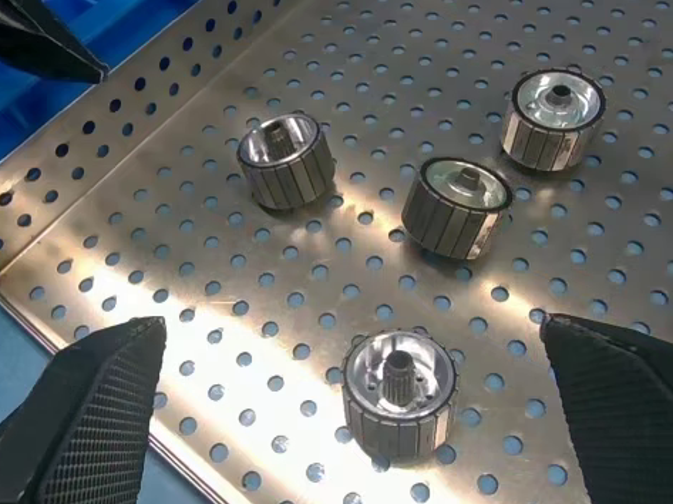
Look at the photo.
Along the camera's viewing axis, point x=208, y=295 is 22.8 centimetres out.
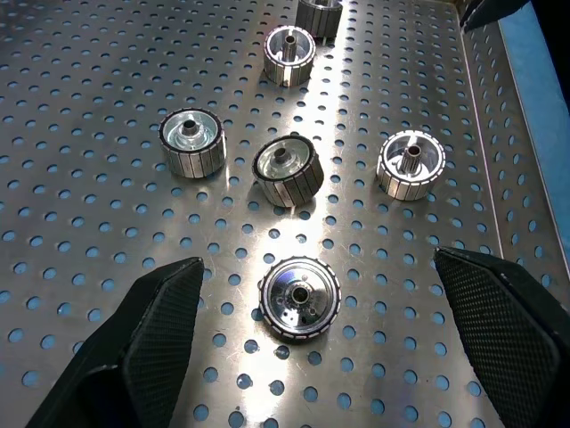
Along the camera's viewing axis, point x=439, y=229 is 21.0 centimetres out.
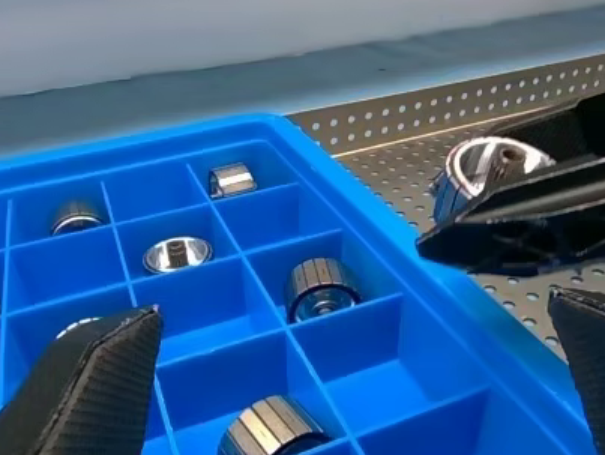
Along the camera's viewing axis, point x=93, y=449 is 7.2 centimetres out.
